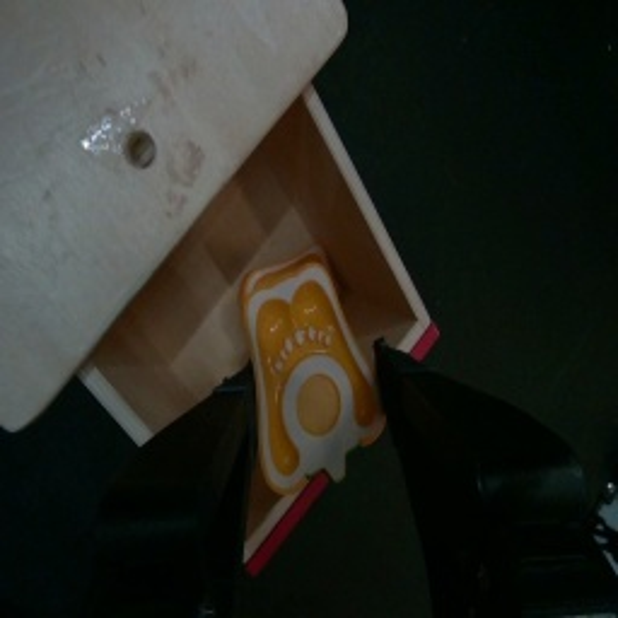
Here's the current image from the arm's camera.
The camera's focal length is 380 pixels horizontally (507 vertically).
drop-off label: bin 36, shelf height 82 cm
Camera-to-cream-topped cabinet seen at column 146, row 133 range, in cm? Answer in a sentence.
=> The estimated depth of the cream-topped cabinet seen at column 146, row 133 from the camera is 10.0 cm.
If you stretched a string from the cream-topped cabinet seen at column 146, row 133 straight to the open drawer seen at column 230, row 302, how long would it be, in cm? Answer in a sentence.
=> Taking depth into account, the cream-topped cabinet seen at column 146, row 133 and the open drawer seen at column 230, row 302 are 10.3 cm apart.
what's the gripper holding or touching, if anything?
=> a toy shaped like toast with an egg
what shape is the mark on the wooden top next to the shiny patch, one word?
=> circular
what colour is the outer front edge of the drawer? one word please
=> red
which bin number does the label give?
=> the label gives bin 36.
